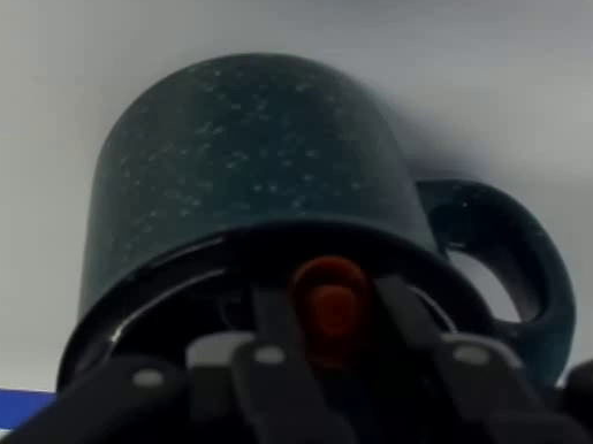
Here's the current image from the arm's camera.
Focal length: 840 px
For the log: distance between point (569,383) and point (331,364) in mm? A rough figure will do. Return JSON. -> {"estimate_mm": 51}
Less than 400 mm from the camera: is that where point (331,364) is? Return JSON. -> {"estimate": true}
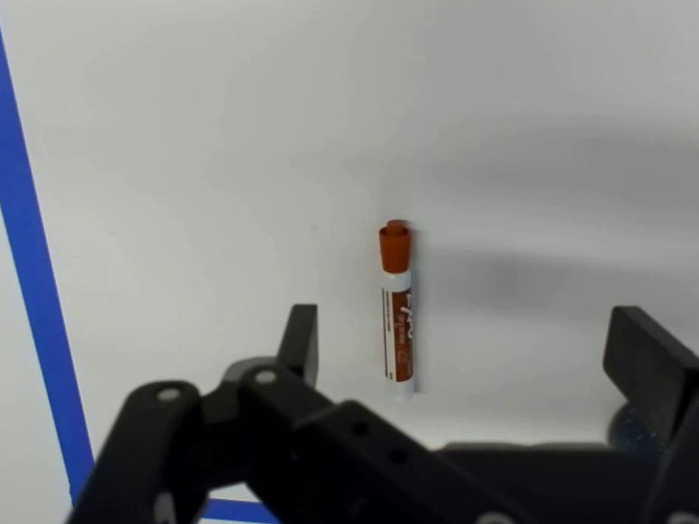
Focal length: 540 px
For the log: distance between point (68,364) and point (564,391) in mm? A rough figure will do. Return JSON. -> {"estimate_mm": 336}
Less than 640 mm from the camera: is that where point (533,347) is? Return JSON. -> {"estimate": true}
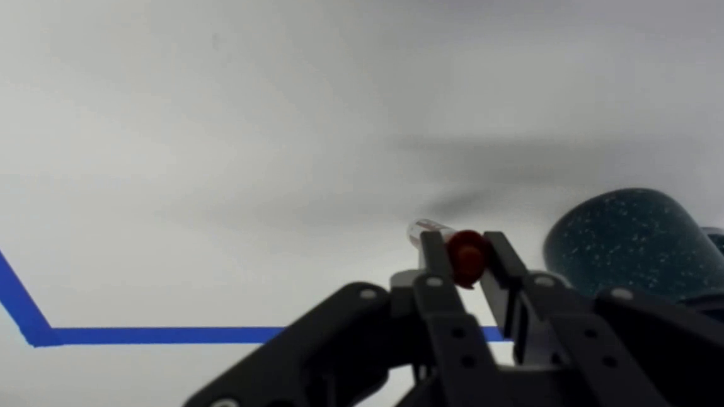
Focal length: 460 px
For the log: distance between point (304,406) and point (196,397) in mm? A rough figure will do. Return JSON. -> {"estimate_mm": 20}
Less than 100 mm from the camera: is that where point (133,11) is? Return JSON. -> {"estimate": false}
